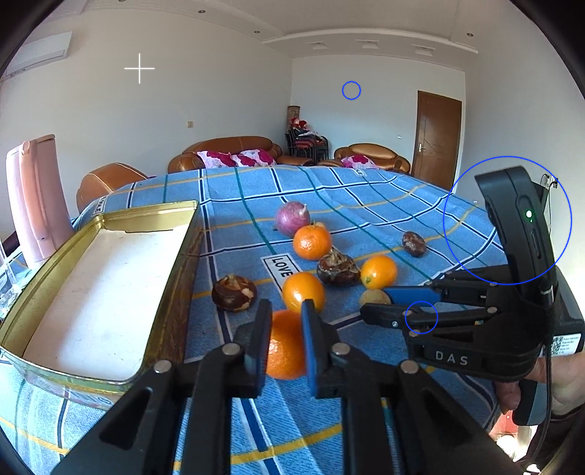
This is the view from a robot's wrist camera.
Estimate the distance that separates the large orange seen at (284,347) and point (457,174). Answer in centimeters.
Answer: 461.9
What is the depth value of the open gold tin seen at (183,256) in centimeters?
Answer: 18.7
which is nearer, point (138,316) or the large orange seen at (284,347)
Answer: large orange seen at (284,347)
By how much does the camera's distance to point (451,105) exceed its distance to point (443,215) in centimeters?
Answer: 215.8
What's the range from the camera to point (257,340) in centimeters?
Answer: 8.3
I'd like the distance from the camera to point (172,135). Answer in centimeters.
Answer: 222.0
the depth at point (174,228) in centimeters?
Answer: 31.9
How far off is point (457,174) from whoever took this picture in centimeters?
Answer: 308.6
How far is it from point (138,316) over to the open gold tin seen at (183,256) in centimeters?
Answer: 7.2
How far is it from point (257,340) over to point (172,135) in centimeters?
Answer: 292.5
